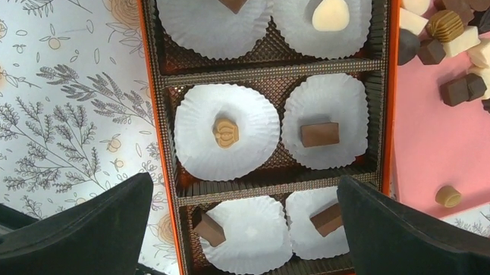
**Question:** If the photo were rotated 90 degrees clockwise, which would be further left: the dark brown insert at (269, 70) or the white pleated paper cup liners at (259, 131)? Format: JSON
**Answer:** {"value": "the white pleated paper cup liners"}

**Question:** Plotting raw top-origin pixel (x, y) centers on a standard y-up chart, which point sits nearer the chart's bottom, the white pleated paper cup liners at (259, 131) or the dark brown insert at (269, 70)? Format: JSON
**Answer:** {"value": "the dark brown insert"}

